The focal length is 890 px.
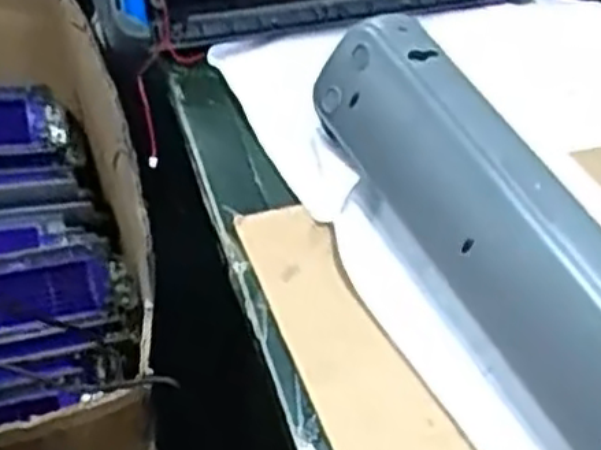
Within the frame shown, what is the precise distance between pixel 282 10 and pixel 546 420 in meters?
0.30

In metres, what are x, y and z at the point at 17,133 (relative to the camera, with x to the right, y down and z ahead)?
(-0.293, -0.093, 0.989)

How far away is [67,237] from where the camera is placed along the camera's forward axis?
883mm

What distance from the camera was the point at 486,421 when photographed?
415 millimetres

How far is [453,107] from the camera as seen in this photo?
1.473 ft

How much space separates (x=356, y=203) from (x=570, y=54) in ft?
0.70

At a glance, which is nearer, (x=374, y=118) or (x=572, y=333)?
(x=572, y=333)

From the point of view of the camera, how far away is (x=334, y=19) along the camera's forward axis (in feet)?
1.94

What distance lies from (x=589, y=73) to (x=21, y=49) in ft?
2.02

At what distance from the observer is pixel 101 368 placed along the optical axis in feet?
2.56

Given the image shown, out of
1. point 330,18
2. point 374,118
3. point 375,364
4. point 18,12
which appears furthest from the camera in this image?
point 18,12

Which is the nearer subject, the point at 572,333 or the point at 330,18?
the point at 572,333

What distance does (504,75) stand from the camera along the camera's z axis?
0.64 m

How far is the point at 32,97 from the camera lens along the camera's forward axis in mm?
990

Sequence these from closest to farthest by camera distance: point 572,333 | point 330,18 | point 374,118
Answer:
point 572,333, point 374,118, point 330,18

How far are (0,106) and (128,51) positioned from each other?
1.576 ft

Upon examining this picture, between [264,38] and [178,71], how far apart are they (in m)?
0.06

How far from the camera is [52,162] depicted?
38.42 inches

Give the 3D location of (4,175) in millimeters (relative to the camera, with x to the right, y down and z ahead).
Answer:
(-298, -47, 960)

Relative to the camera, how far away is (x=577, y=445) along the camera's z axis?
37.6 cm

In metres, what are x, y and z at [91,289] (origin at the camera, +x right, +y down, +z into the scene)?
(-0.188, 0.060, 0.836)

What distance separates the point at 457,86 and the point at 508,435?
7.00 inches

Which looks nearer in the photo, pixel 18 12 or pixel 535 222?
pixel 535 222
